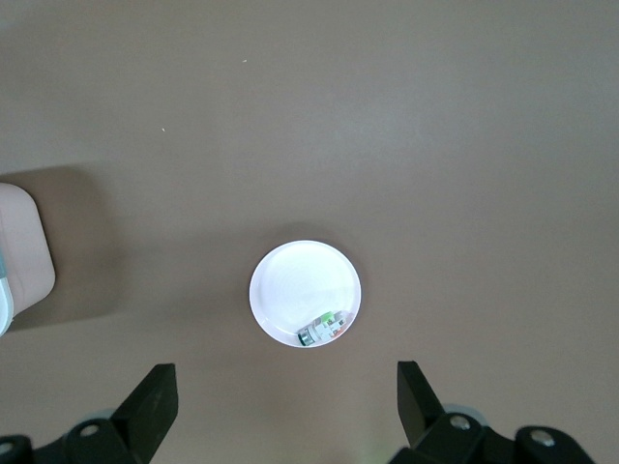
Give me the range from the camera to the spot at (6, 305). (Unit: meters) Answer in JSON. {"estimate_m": 0.479}
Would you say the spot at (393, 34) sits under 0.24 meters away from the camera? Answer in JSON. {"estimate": false}
